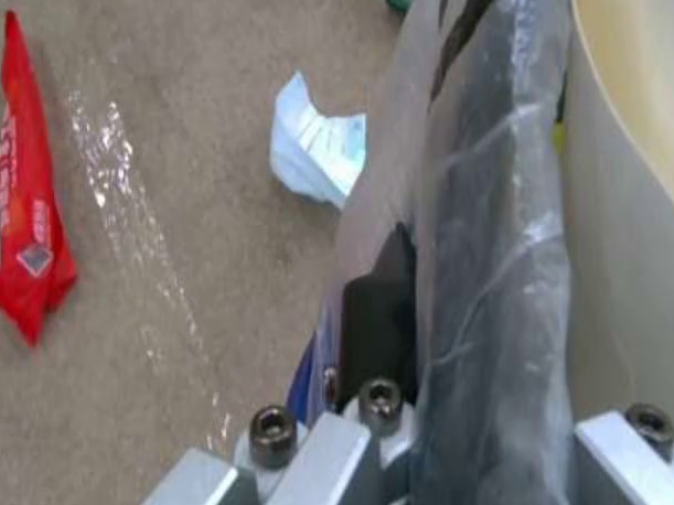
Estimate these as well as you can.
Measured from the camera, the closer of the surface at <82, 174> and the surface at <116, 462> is the surface at <116, 462>.
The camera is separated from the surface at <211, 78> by five hundred sixty millimetres.
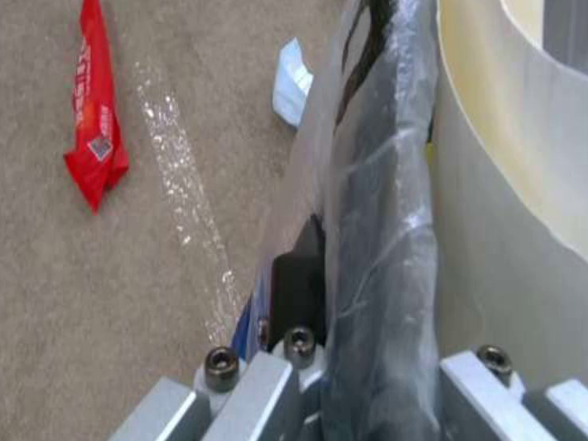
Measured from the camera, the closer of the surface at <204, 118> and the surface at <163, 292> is the surface at <163, 292>.
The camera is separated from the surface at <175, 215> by four hundred forty-three millimetres.
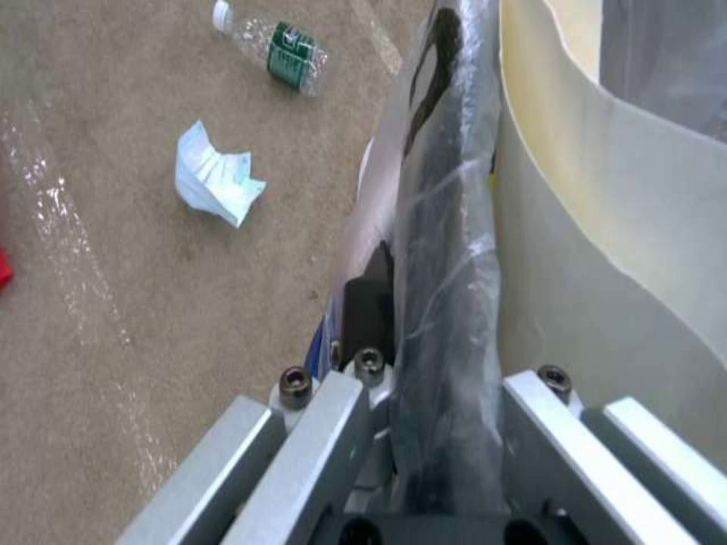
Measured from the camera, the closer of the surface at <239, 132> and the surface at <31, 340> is the surface at <31, 340>.
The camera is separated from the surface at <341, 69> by six hundred forty-six millimetres.
